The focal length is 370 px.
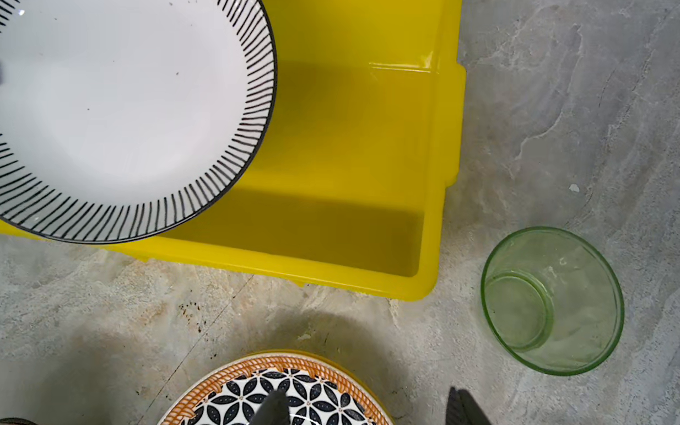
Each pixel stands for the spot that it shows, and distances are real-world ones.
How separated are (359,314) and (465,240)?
112mm

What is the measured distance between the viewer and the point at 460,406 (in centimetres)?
8.0

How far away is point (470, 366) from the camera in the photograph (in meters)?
0.298

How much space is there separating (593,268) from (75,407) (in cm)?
42.1

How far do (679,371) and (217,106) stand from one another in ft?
1.276

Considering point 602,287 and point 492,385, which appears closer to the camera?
point 602,287

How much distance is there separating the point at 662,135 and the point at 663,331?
0.170 m

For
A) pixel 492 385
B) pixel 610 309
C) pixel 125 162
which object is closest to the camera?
pixel 610 309

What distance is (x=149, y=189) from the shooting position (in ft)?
0.836

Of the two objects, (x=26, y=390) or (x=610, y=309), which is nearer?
(x=610, y=309)

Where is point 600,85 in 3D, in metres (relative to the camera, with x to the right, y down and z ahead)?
(0.261, -0.119, 0.352)

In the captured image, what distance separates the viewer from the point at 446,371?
11.80 inches

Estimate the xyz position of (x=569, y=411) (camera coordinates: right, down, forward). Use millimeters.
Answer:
(175, 141, 277)

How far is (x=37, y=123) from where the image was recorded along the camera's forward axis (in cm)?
26.0

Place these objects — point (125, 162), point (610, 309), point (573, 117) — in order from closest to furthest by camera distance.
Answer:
point (610, 309)
point (125, 162)
point (573, 117)

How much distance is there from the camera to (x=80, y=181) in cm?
25.7

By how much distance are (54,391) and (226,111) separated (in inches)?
11.23

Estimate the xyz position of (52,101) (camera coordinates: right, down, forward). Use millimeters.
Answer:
(-191, -70, 261)

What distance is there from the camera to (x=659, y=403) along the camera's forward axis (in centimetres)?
26.8

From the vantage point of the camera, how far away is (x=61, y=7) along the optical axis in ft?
0.842

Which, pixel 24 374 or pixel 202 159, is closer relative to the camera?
pixel 202 159

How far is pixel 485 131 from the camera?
356mm

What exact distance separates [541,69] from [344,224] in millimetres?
252
